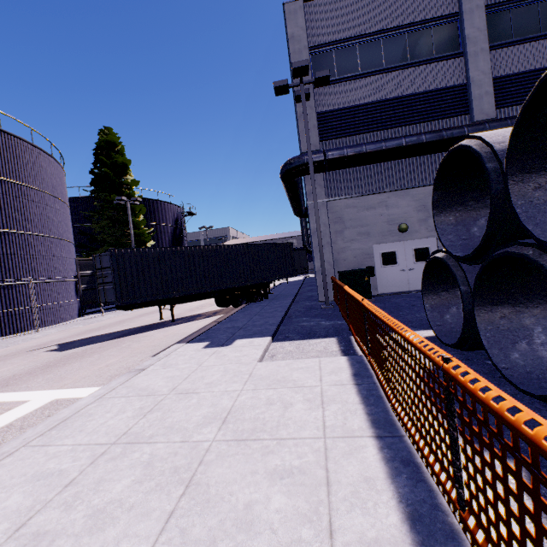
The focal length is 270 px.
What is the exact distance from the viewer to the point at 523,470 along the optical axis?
93.4 inches

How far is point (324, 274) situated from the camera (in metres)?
12.1

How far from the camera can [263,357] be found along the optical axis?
6230 mm

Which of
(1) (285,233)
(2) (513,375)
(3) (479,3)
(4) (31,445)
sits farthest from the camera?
(1) (285,233)

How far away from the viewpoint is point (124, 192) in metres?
27.8

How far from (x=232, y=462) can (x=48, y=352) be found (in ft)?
36.5

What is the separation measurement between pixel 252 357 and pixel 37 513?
3883mm

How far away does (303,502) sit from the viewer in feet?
7.03

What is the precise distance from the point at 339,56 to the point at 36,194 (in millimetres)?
20399

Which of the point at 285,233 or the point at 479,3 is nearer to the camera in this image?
the point at 479,3

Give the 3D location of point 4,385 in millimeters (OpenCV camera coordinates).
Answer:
(-6757, 2825, 6875)

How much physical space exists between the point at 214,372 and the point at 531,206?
541cm

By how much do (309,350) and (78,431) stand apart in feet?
14.4

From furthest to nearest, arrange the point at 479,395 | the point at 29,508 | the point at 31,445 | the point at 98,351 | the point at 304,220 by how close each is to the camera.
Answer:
the point at 304,220 → the point at 98,351 → the point at 31,445 → the point at 29,508 → the point at 479,395

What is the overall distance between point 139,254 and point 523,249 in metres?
12.8

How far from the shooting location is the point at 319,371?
15.5 ft

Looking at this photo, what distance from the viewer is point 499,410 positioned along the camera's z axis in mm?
1249

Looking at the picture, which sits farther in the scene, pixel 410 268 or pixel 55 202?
pixel 55 202

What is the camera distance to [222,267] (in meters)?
15.1

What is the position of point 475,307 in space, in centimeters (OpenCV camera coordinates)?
(327, 55, 443)

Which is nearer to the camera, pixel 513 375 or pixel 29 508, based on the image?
pixel 29 508

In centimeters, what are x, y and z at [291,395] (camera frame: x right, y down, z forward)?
(27, 176, 396)

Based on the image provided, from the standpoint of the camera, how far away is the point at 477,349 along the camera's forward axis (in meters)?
5.08
